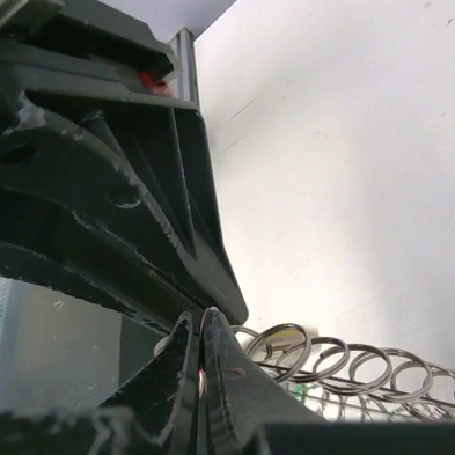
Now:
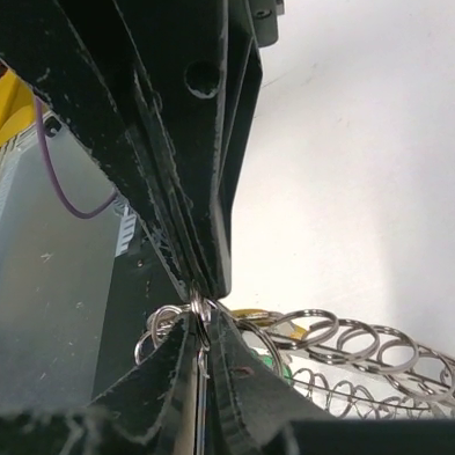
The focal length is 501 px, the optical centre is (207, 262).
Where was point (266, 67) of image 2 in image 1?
[242, 90]
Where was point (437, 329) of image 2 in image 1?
[437, 332]
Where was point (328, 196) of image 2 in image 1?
[315, 210]
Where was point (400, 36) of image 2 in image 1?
[364, 42]
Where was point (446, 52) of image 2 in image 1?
[410, 52]
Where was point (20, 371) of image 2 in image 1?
hidden
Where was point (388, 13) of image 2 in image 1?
[350, 21]
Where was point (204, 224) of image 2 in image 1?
moved
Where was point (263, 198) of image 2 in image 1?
[254, 221]
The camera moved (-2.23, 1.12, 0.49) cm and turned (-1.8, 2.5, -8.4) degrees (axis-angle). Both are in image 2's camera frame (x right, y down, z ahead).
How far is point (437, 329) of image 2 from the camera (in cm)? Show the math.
Match in image 1: (437, 332)
Lens distortion: small
Corrected for the turn = (437, 332) rotated by (1.8, -2.5, 8.4) degrees = (399, 345)
Parallax in x = 399 - 437 = -38 px
Pixels from centre = 399 - 207 = 192 px
Depth = (focal length × move right - pixels from centre × move ahead) / parallax = (501 × (-2.23) - 192 × 0.49) / (-38) = (-1117.23 - 94.08) / (-38) = -1211.31 / (-38) = 31.9 cm
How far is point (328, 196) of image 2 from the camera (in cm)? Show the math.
Match in image 1: (315, 210)
Lens distortion: small
Corrected for the turn = (315, 210) rotated by (1.8, -2.5, 8.4) degrees = (300, 209)
Parallax in x = 300 - 328 = -28 px
Pixels from centre = 300 - 207 = 93 px
Depth = (focal length × move right - pixels from centre × move ahead) / parallax = (501 × (-2.23) - 93 × 0.49) / (-28) = (-1117.23 - 45.57) / (-28) = -1162.8 / (-28) = 41.5 cm
